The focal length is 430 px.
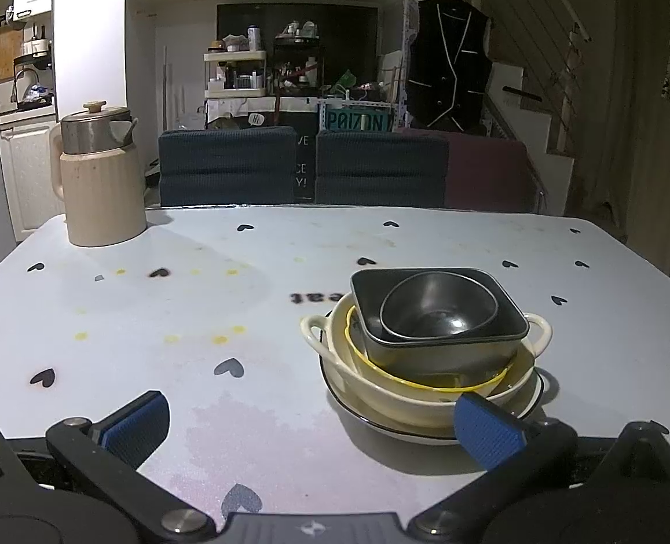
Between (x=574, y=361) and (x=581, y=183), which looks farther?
(x=581, y=183)

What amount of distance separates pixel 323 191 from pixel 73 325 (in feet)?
2.564

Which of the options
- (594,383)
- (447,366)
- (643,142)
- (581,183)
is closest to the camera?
(447,366)

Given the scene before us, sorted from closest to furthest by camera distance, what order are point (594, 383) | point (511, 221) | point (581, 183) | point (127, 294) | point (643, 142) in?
point (594, 383) < point (127, 294) < point (511, 221) < point (643, 142) < point (581, 183)

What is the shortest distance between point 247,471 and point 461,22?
216.2 cm

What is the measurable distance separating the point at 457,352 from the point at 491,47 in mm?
2159

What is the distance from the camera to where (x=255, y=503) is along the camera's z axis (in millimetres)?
265

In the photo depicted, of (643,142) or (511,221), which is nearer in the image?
(511,221)

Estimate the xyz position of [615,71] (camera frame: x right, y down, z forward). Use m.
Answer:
(1.939, -1.399, 2.288)

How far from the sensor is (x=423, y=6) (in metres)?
1.776

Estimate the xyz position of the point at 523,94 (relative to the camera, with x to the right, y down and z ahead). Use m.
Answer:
(1.001, -0.948, 2.009)

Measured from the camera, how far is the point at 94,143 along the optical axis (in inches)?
22.19

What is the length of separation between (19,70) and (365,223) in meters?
2.405

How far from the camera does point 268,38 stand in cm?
202.7

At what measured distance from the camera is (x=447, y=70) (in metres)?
1.905

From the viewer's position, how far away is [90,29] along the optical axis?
1.666 meters

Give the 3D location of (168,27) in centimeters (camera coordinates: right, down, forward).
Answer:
(-94.0, -143.8, 209.6)

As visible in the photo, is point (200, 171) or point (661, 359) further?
point (200, 171)

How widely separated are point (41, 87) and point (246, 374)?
2.395 meters

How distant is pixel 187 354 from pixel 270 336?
0.086m

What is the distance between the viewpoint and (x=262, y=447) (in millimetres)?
312

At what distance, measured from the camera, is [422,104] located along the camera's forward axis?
6.474ft

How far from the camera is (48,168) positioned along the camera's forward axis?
1993mm
